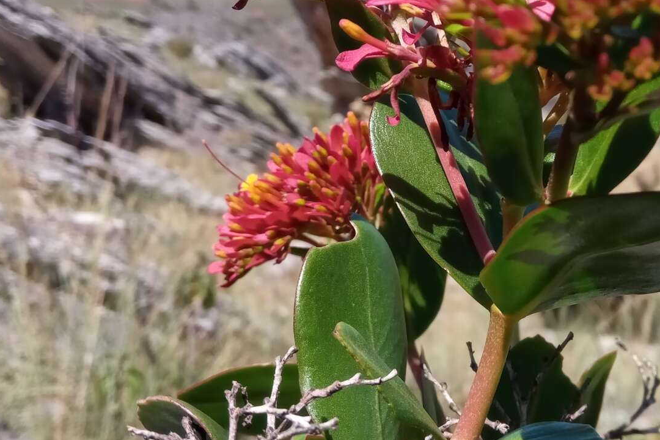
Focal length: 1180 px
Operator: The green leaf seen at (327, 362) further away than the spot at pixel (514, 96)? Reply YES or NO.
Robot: YES
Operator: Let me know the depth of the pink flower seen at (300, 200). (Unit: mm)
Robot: 319
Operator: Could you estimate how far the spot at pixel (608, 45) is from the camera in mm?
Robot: 225
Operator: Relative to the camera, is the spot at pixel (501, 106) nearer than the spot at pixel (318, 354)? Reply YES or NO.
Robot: YES
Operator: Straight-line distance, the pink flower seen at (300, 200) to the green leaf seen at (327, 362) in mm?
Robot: 56
